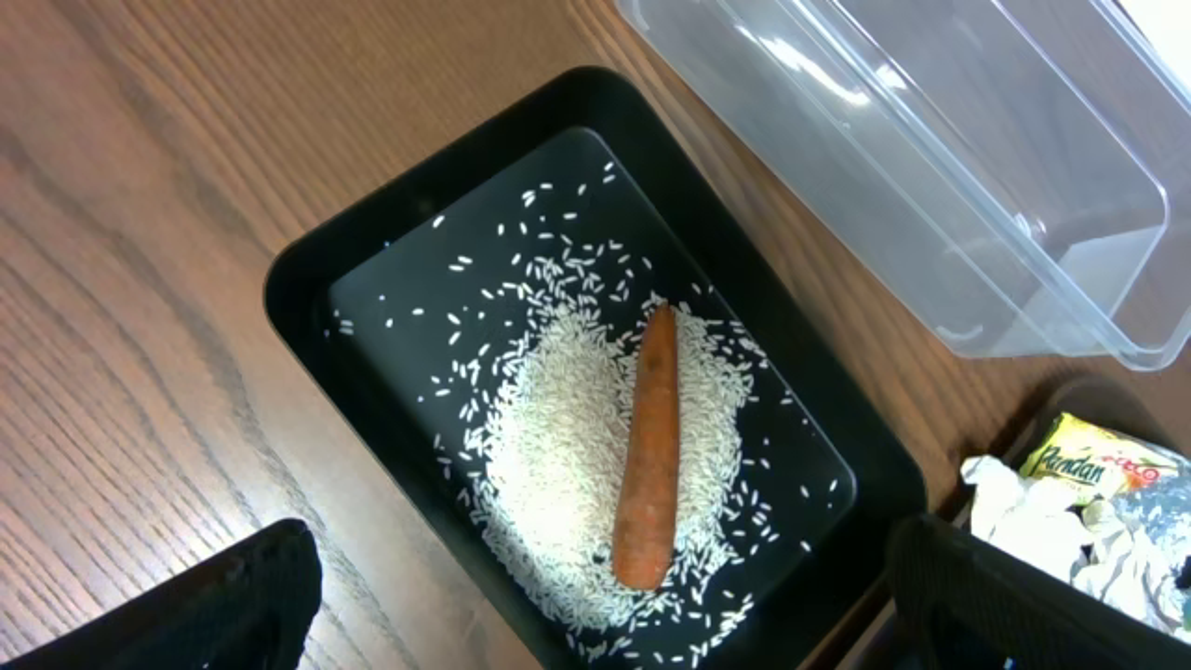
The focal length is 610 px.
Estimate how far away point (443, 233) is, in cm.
28.5
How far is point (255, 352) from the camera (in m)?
0.263
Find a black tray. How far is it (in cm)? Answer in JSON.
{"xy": [585, 123], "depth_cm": 30.4}
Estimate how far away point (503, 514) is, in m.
0.275
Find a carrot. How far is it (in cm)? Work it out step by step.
Pixel: (646, 509)
Edges: (638, 589), (667, 305)
Size in pixels = √((667 - 638)² + (589 - 305)²) = 285 px
Real size ≈ 13.1 cm
Distance from the camera = focal length × real size / size in pixels = 610 × 13.1 / 285 = 28.0 cm
